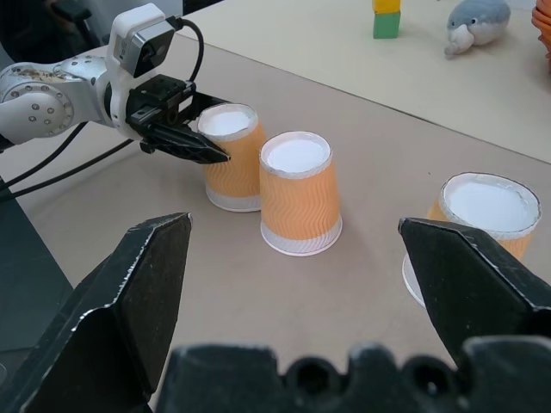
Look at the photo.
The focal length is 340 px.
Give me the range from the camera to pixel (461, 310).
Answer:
approximately 7.5 centimeters
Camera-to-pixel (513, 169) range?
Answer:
approximately 33.3 centimeters
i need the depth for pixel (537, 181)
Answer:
approximately 32.0 centimeters
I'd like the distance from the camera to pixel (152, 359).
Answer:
approximately 6.8 centimeters
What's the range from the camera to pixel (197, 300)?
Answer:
approximately 26.7 centimeters
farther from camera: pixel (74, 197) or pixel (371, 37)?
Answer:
pixel (371, 37)
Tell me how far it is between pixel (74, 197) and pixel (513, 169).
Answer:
approximately 45.0 centimeters
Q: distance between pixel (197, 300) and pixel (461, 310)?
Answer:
approximately 22.3 centimeters
